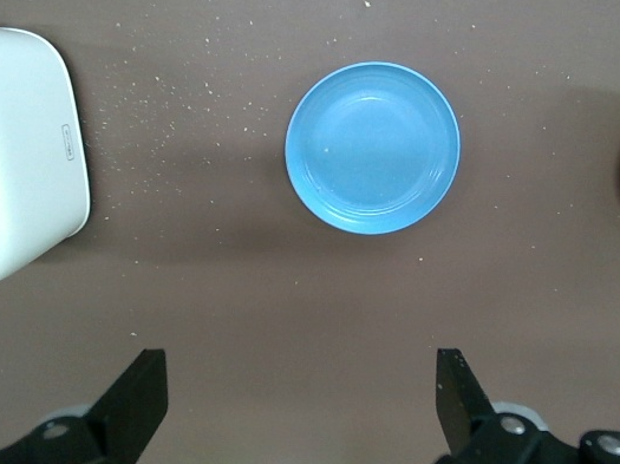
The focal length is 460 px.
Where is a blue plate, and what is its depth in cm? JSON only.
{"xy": [373, 132], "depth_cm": 52.7}
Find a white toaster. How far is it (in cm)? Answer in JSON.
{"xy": [19, 189], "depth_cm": 39.4}
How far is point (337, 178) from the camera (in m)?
0.54
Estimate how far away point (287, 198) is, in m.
0.55
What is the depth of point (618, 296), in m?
0.61
